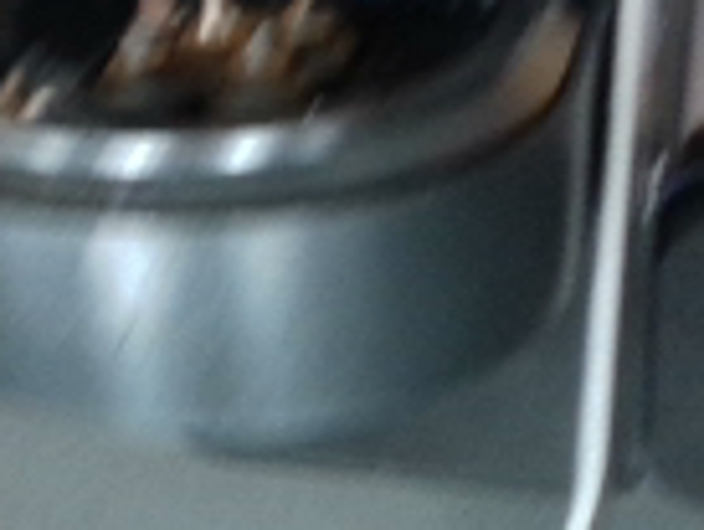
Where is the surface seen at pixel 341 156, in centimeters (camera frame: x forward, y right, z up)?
(19.7, -0.1, 1.3)

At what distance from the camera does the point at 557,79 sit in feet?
0.73

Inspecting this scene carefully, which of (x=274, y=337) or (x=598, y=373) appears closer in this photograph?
(x=274, y=337)

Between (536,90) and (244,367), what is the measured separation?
5.5 cm

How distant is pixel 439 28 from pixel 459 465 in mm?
160

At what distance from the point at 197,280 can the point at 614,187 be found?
0.09 metres

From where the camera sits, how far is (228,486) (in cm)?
51.9

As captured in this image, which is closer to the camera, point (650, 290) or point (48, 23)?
point (48, 23)

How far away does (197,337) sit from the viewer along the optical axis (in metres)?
0.20

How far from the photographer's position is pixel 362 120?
0.653ft

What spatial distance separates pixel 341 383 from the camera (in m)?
0.21

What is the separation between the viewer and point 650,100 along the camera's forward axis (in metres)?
0.28

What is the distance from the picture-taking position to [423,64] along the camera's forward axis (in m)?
0.24

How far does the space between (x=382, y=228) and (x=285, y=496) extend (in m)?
0.33

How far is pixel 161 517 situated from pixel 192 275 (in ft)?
1.10

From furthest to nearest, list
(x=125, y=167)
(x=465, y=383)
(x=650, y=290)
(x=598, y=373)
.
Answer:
(x=650, y=290) → (x=598, y=373) → (x=465, y=383) → (x=125, y=167)

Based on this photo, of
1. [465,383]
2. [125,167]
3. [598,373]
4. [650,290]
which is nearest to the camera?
[125,167]

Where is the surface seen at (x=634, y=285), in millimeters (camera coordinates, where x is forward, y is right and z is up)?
(302, 53, -4)

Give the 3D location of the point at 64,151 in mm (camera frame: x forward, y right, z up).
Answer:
(198, -36, 14)

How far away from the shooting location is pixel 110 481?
529 millimetres

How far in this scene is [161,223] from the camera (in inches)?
7.55

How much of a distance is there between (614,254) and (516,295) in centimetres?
3.9
